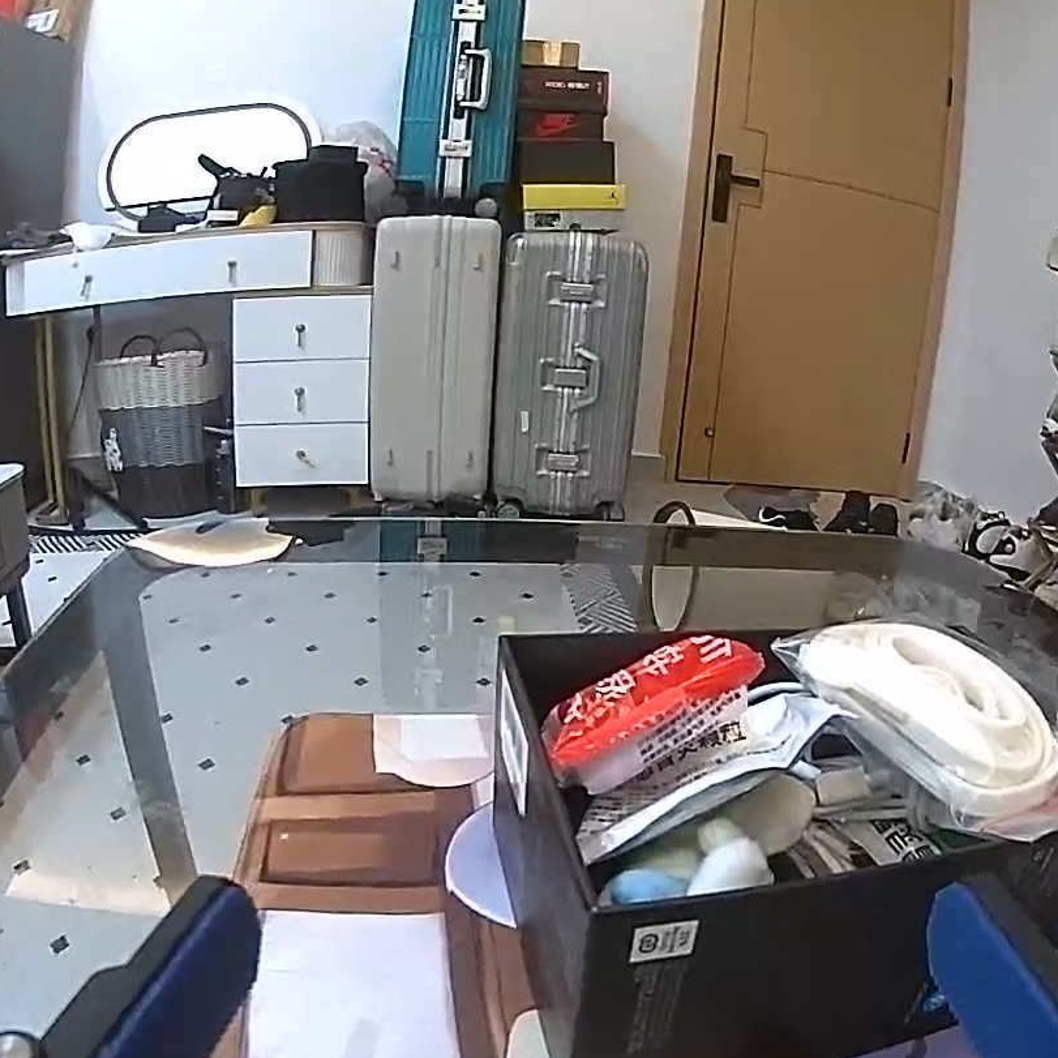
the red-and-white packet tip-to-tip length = 0.058 m
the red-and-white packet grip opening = 0.024 m
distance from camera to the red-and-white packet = 0.190 m
